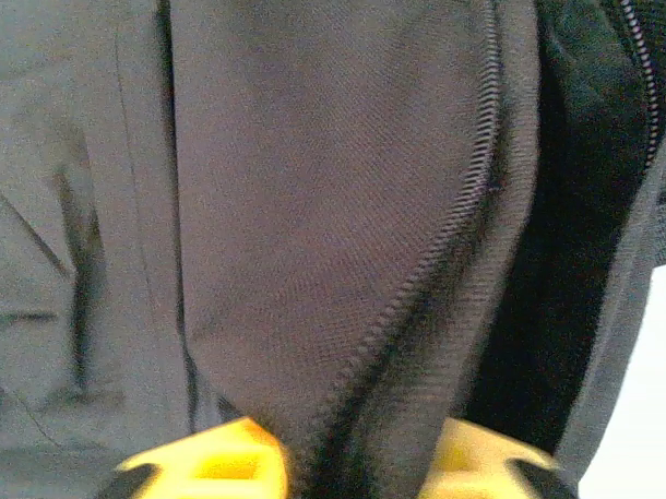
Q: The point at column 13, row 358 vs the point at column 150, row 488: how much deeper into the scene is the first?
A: ~15.7cm
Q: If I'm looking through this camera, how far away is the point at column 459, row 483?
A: ~6.1cm
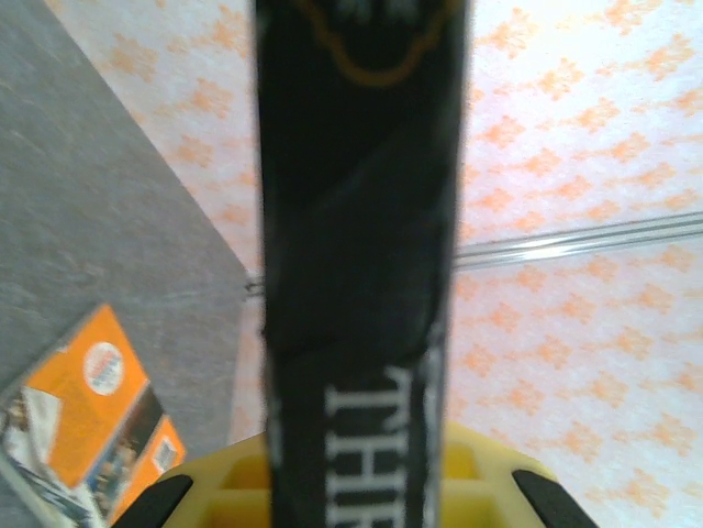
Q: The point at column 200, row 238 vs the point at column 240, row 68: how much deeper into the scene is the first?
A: ~15.8cm
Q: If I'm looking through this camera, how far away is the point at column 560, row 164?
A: ~65.6cm
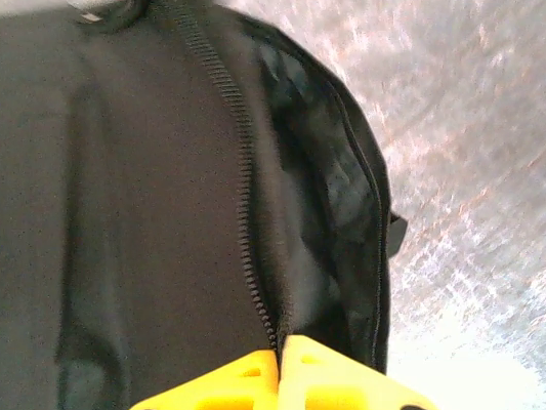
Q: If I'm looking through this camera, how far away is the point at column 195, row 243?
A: ~30.1cm
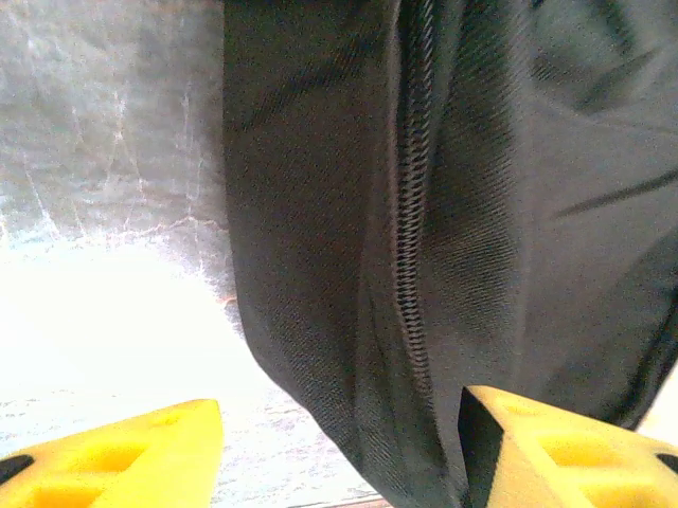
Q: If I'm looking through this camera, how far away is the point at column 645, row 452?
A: ~6.1cm
